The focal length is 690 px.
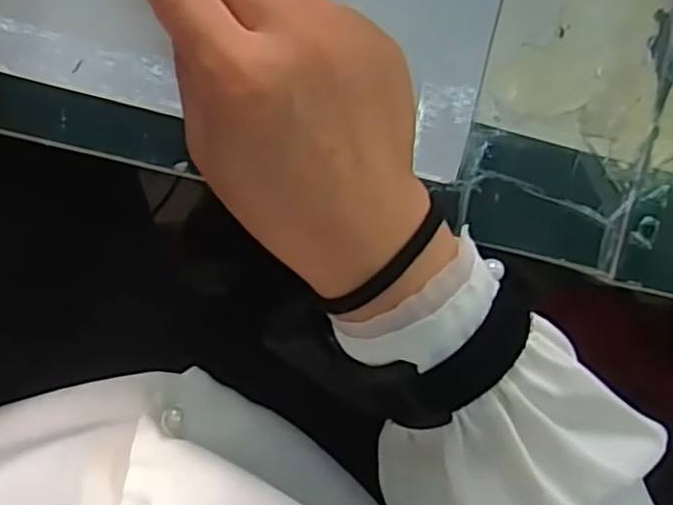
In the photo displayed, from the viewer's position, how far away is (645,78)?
0.310 meters

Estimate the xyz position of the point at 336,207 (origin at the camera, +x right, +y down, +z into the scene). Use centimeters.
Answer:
(-0.1, -1.5, 23.0)

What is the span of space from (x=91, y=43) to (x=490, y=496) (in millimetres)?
235

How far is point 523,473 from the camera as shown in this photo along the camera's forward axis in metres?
0.259

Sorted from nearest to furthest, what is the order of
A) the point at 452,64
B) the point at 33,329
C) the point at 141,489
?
1. the point at 141,489
2. the point at 452,64
3. the point at 33,329

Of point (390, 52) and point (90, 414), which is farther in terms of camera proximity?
point (90, 414)

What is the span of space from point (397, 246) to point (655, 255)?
5.66 inches

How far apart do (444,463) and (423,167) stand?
121mm

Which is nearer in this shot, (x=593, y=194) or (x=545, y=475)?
(x=545, y=475)

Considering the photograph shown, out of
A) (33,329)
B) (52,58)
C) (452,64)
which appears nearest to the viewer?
(52,58)

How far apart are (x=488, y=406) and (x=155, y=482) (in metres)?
0.124

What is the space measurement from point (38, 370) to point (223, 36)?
220 millimetres

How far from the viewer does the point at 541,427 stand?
26.1 centimetres

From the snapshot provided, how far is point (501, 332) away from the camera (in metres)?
0.265

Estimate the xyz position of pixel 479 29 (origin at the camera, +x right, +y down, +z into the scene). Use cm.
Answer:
(6.1, -9.6, 29.6)

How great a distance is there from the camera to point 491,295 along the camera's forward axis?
26.2 cm

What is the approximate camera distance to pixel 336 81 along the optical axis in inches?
8.65

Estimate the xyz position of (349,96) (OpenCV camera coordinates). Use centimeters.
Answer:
(0.4, -5.1, 22.3)

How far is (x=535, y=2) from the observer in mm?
297

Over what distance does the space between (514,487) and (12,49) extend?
25.2 cm

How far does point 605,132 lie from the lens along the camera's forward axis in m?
0.311

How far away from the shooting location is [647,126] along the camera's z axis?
312mm

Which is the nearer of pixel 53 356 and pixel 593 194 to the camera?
pixel 593 194
